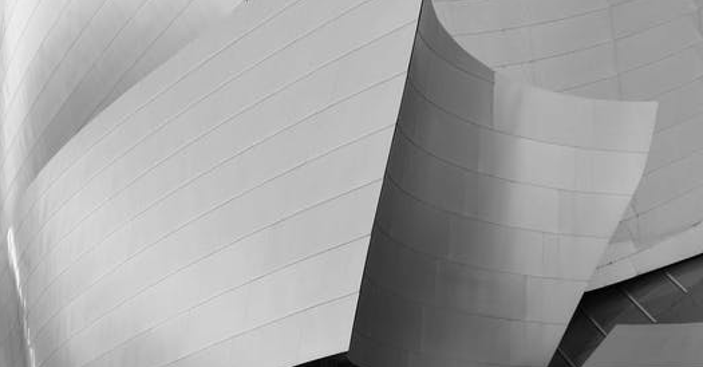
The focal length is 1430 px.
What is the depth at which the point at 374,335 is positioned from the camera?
78.8 ft

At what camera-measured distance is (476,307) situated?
25895 millimetres

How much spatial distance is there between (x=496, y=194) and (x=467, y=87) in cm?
229

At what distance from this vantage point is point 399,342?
24.8 m

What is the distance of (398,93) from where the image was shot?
22391 millimetres

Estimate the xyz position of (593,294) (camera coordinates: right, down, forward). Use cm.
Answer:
(496, 228, 2974)

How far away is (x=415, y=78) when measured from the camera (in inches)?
901

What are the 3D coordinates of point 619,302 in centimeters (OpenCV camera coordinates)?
(544, 242, 2949)

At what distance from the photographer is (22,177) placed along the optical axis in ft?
134

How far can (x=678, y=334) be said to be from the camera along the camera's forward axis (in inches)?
1032

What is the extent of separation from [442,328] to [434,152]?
11.2 feet

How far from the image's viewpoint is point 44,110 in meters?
39.3

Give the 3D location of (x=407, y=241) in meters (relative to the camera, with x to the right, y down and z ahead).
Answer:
(0.93, 0.98, 24.01)

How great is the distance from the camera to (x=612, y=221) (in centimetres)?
2709

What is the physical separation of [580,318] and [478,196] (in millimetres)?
5416
